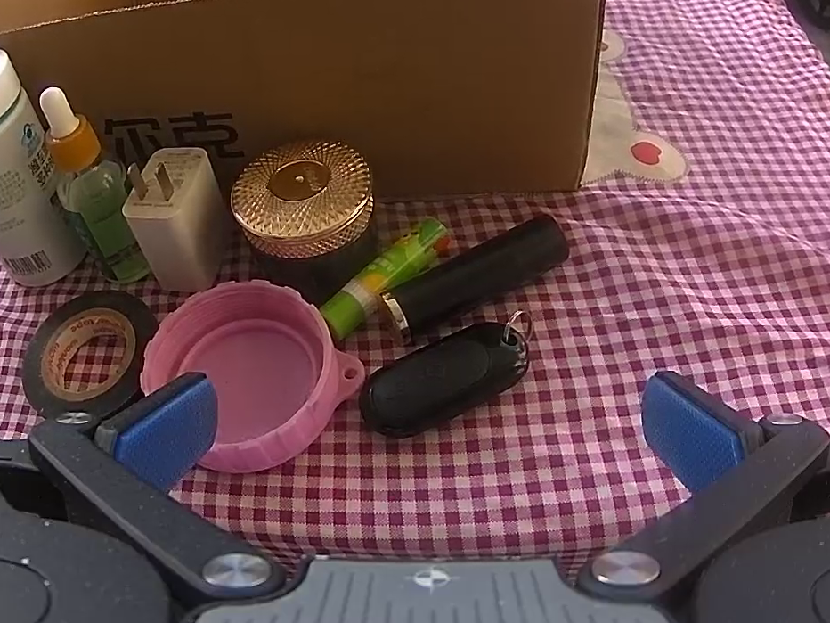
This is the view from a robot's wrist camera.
Input: Scanning the photo from top to bottom, which of the black cylinder near [482, 275] or the black key fob near [446, 382] would you reach first?
Output: the black cylinder
Input: Once the picture is rotated 180 degrees, which would have the larger top-origin y pixel value, the green tube near [384, 275] or the black key fob near [446, 382]?
Output: the green tube
